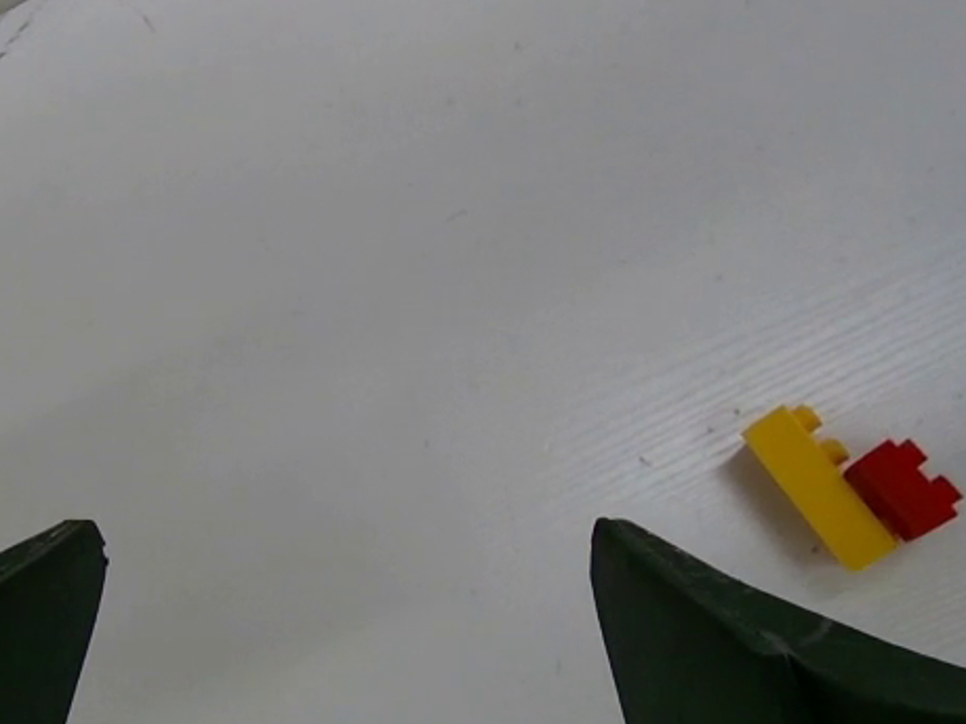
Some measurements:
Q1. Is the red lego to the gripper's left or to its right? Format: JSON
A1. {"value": "right"}

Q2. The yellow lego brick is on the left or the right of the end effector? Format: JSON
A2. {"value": "right"}

